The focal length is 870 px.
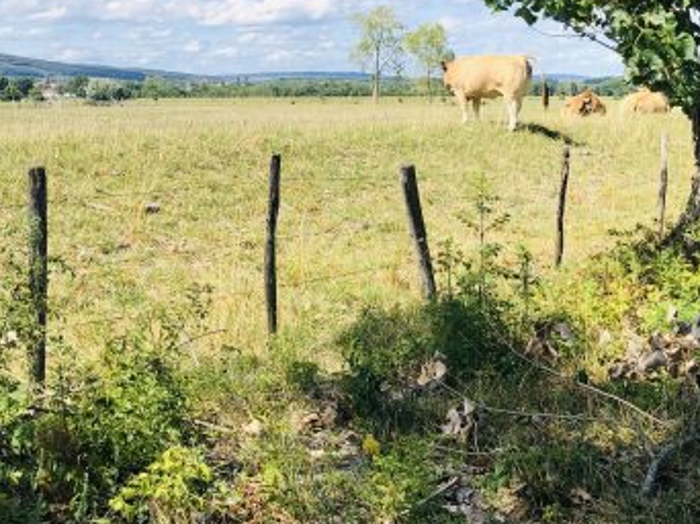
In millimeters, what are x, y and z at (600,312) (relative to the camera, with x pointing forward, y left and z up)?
(8260, -2211, -412)

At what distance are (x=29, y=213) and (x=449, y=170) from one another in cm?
1796

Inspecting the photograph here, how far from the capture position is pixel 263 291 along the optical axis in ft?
35.5

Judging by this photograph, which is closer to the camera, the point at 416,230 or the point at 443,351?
the point at 443,351

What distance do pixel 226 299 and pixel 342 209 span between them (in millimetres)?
8329

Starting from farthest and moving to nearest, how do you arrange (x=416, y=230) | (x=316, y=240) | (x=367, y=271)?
(x=316, y=240) > (x=367, y=271) > (x=416, y=230)

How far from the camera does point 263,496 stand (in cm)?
523

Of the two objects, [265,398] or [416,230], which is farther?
[416,230]

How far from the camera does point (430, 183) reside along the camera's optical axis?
2173 cm

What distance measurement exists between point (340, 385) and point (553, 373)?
161 cm

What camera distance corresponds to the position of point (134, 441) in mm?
5418

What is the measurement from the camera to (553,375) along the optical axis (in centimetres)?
696

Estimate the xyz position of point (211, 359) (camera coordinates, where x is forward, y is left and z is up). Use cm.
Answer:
(766, 122, -83)

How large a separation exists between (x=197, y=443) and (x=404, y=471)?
4.98ft

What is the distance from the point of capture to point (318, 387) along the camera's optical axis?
7.02 metres

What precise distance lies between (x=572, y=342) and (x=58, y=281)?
7.19 meters

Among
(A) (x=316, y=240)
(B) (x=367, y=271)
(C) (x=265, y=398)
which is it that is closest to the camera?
(C) (x=265, y=398)

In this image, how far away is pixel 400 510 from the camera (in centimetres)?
495

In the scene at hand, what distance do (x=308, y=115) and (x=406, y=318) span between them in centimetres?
2774

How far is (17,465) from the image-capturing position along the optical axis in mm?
5139

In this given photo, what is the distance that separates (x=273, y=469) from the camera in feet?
17.1

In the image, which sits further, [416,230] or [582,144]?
[582,144]

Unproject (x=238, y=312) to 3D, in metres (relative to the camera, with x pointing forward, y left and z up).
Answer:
(9.70, 1.26, -0.54)
